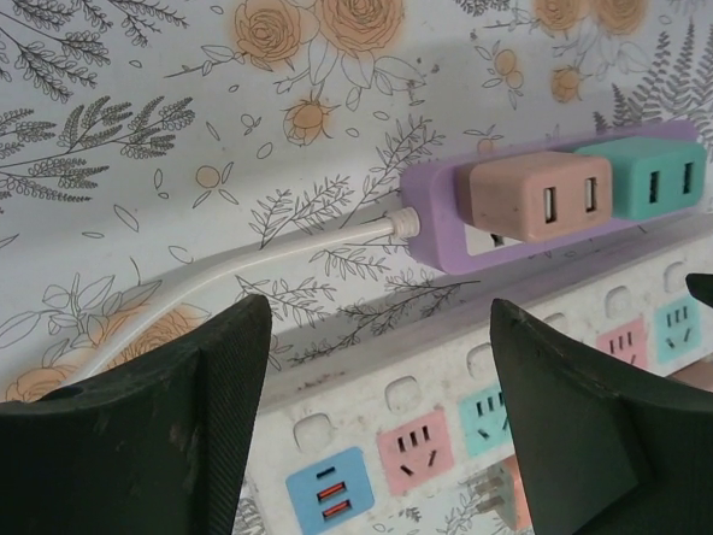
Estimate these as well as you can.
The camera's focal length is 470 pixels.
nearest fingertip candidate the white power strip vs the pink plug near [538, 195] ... pink plug
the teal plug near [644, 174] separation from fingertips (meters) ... 0.112
